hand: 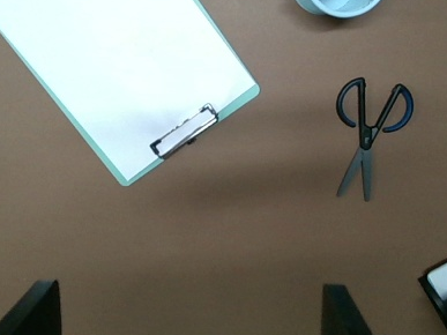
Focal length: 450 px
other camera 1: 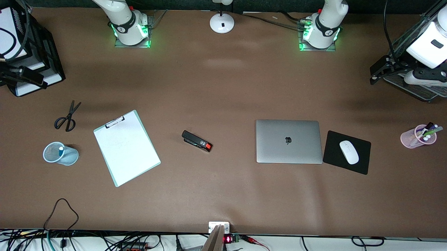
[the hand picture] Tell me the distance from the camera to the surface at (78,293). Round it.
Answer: 65 cm
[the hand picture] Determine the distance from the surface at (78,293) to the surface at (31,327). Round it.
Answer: 55 cm
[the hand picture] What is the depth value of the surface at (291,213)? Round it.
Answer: 61 cm
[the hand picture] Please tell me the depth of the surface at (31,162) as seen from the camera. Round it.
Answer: 59 cm
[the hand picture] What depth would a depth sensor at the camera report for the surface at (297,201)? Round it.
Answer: 61 cm
